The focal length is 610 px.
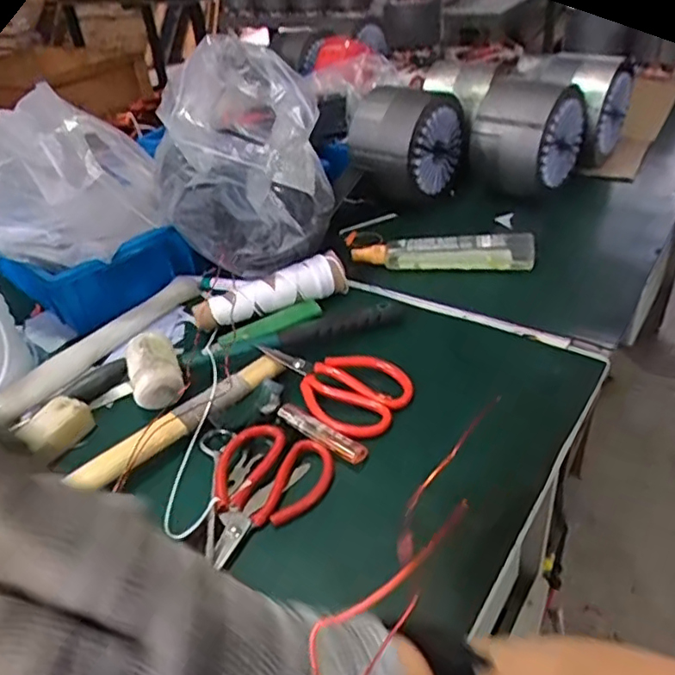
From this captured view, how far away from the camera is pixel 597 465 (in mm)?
1450

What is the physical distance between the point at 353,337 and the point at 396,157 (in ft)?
1.04

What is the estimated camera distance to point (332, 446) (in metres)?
0.51

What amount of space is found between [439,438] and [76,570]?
0.41 meters

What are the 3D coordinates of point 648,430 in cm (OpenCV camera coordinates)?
(74.8, 22.2, 147.2)

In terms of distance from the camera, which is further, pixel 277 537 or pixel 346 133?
pixel 346 133

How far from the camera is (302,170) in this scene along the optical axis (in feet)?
2.25

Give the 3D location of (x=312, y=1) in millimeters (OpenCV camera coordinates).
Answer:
(-74, -1013, 1845)

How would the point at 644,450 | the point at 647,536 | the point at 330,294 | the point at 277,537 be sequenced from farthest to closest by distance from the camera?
the point at 644,450
the point at 647,536
the point at 330,294
the point at 277,537

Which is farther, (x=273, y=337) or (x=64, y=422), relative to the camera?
(x=273, y=337)

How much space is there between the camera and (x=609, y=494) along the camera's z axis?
4.667ft

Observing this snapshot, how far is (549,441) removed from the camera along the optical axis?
0.53m

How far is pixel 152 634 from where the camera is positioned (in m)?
0.15

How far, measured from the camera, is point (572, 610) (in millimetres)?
1144

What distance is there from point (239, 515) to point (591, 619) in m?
0.93

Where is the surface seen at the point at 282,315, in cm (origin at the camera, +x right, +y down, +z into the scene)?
(-6.1, -2.5, 68.6)

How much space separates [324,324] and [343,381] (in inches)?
3.43

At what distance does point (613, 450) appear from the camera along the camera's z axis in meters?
1.46

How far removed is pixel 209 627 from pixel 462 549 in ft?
1.05

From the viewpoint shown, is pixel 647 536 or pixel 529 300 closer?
pixel 529 300

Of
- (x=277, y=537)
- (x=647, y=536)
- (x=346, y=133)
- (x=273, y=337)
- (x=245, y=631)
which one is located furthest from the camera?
(x=647, y=536)

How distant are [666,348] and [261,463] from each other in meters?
1.55

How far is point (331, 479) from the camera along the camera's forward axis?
1.647 ft
